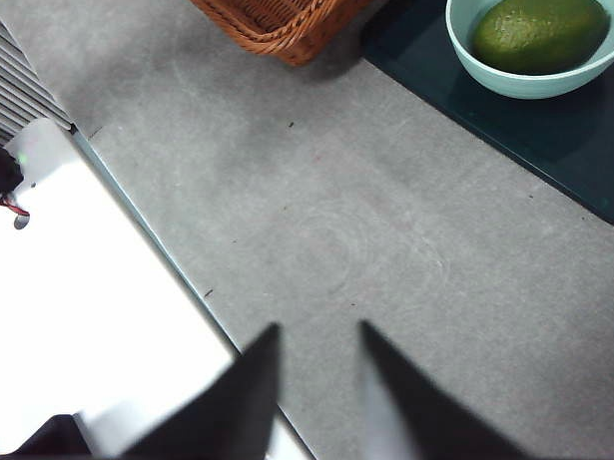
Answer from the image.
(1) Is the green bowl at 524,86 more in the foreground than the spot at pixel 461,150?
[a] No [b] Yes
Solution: [b] Yes
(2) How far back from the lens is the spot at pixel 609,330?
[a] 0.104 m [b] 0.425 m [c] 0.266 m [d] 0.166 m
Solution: [c] 0.266 m
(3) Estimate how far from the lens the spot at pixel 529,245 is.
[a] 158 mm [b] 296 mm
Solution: [b] 296 mm
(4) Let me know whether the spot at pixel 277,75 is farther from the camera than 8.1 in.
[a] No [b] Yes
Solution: [b] Yes
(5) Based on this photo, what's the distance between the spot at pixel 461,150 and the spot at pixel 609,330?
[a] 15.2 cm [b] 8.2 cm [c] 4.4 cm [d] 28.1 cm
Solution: [a] 15.2 cm
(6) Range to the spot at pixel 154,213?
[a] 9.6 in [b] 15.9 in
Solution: [b] 15.9 in
